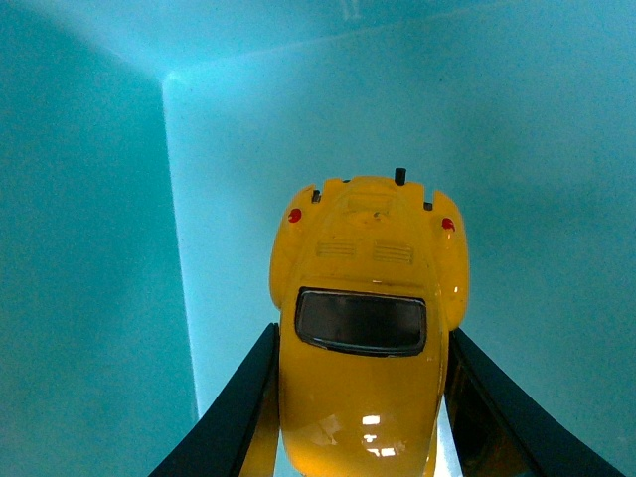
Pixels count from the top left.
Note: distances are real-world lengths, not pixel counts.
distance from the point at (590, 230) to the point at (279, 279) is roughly 13.1 centimetres
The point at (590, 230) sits 15.2 centimetres from the camera.
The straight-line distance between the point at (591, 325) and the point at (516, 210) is 5.3 centimetres.
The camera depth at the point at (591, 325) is 15.2 centimetres.
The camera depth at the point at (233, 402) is 6.8 centimetres.
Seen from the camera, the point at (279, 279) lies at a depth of 9.0 centimetres.
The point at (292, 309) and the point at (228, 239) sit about 11.3 centimetres from each other.
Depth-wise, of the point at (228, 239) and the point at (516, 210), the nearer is the point at (516, 210).
